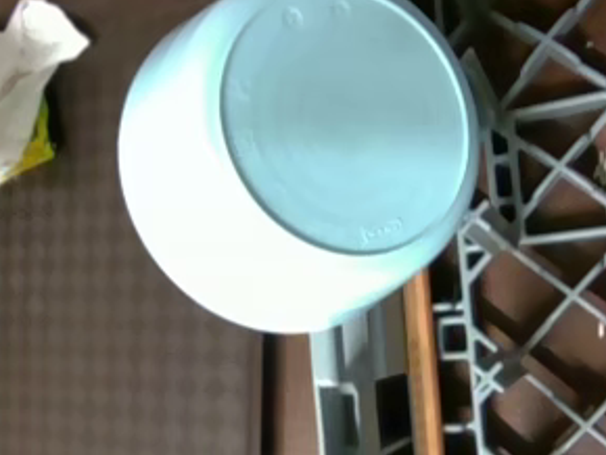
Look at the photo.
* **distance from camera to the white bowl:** 191 mm
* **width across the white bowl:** 111 mm
